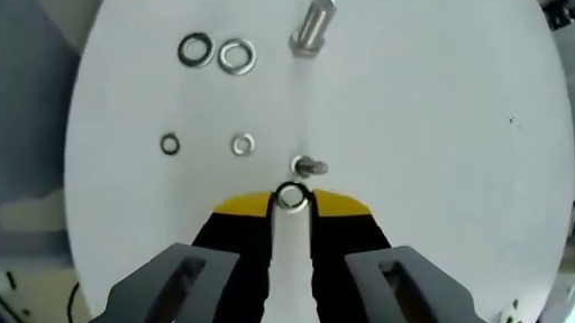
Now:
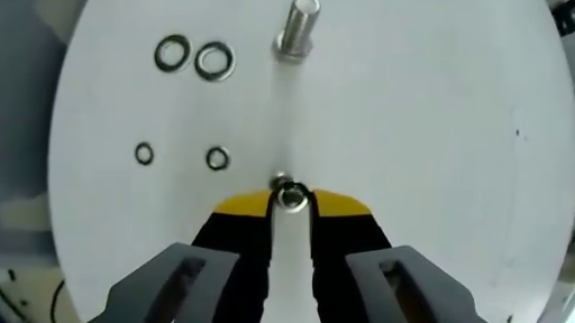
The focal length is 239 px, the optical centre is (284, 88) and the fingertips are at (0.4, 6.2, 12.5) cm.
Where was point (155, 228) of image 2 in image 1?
[170, 222]
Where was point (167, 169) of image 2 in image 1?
[190, 160]
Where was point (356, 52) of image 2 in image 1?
[363, 47]
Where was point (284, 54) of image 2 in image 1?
[300, 49]
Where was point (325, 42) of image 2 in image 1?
[334, 39]
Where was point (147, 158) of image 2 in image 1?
[173, 148]
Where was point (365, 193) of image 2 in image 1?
[365, 191]
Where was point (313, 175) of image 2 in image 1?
[327, 167]
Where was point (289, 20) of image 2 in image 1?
[307, 18]
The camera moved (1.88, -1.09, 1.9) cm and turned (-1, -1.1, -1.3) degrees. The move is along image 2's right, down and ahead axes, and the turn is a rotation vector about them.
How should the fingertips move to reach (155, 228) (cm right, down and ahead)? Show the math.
Match in image 1: (170, 222)
Lens distortion: too large to triangulate
Estimated depth: about 14.8 cm
Right of the camera: about -10.4 cm
Down from the camera: about 11.4 cm
Offset = (right, down, depth) - fingertips = (-10.4, 11.4, 14.8) - (0.4, 6.2, 12.5) = (-10.8, 5.2, 2.3) cm
Between the fingers? no
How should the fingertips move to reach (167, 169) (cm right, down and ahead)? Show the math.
Match in image 1: (190, 160)
Lens distortion: too large to triangulate
Estimated depth: about 16.3 cm
Right of the camera: about -9.1 cm
Down from the camera: about 6.4 cm
Offset = (right, down, depth) - fingertips = (-9.1, 6.4, 16.3) - (0.4, 6.2, 12.5) = (-9.5, 0.2, 3.8) cm
Between the fingers? no
